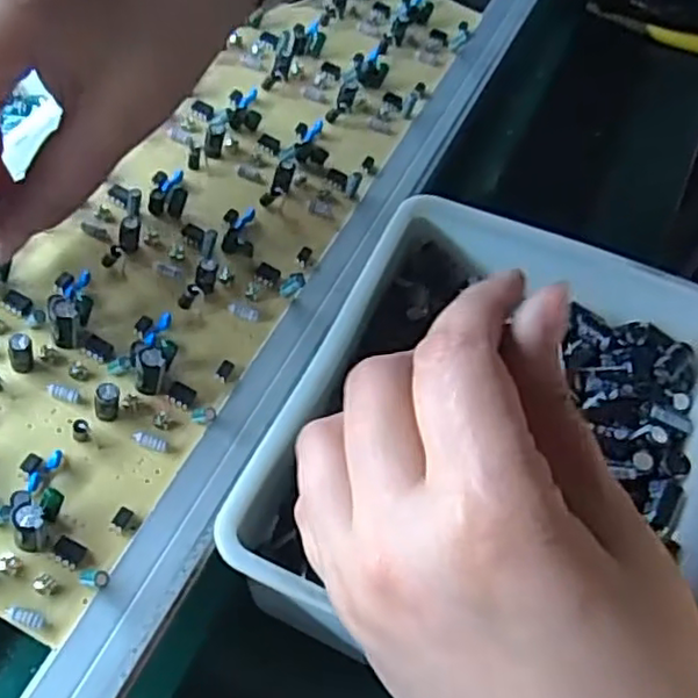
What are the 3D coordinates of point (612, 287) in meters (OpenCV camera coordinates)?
(0.107, -0.023, 0.343)

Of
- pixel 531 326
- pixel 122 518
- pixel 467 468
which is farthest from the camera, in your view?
pixel 122 518

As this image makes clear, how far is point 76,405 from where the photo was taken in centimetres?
24.2

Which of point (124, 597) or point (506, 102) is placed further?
point (506, 102)

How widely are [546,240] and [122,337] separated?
0.186 m

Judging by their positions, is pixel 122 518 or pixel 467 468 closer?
pixel 467 468

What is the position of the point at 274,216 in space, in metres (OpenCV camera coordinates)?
(-0.035, -0.054, 0.322)

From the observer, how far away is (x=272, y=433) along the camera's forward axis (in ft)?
0.844

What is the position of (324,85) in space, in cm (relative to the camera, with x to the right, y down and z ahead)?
(-1.7, -12.6, 38.4)

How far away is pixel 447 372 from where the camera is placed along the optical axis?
6.99 inches

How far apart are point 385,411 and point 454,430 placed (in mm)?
22

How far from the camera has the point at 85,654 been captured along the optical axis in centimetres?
19.6

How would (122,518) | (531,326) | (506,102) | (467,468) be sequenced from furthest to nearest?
(506,102) > (122,518) > (531,326) > (467,468)

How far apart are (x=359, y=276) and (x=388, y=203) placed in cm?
4.8

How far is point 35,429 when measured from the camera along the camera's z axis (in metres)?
0.233

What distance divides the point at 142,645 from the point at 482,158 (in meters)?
0.375

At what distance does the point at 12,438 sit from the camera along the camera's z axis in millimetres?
229

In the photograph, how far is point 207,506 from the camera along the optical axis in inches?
9.19

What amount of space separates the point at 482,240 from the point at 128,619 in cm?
22.5

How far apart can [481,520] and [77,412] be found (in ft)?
0.479

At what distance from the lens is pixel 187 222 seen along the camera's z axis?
0.306m

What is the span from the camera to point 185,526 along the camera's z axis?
0.747 feet
